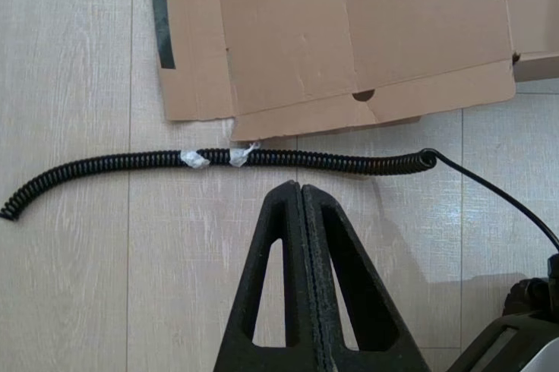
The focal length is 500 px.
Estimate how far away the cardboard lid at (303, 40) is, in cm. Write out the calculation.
True span ≈ 39.2 cm
Edges: (159, 40), (510, 40)
Apparent span = 510 - 159 = 351 px
Depth = focal length * true span / apparent span = 500 * 39.2 / 351 = 55.8 cm
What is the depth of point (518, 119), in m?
0.61
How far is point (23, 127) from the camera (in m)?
0.61
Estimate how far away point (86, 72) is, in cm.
60.6
